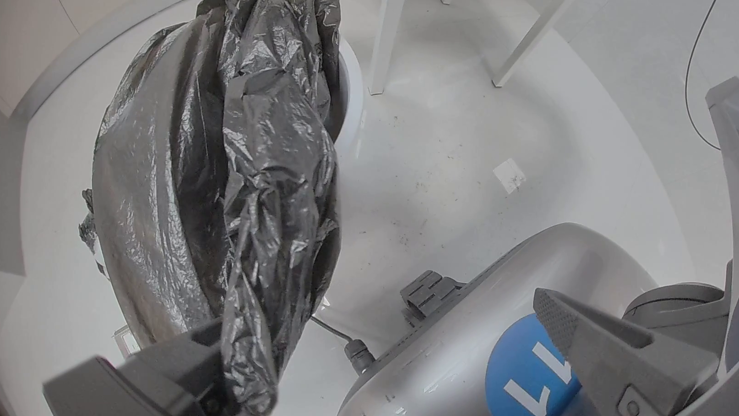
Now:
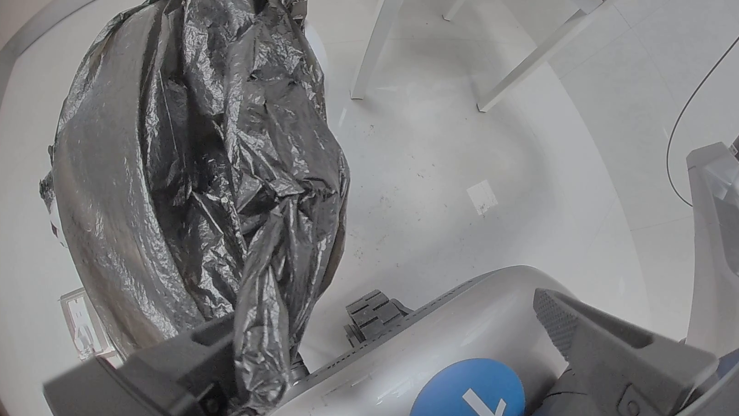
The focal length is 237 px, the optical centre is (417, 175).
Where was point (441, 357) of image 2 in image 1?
[504, 317]
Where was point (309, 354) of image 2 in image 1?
[371, 343]
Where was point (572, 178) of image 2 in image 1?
[598, 140]
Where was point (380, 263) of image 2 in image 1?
[425, 246]
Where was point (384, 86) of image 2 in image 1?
[400, 78]
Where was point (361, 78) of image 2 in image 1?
[377, 73]
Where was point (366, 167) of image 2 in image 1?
[397, 157]
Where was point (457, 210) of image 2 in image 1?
[490, 186]
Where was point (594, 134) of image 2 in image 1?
[613, 93]
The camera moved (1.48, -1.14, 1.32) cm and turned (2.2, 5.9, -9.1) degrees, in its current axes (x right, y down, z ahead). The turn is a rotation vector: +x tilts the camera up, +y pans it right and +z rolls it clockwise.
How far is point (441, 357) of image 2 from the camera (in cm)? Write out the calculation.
Match in image 1: (504, 317)
Lens distortion: too large to triangulate
Estimated depth ~ 15.2 cm
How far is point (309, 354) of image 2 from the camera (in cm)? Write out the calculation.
Match in image 1: (371, 343)
Lens distortion: too large to triangulate
Estimated depth ~ 29.4 cm
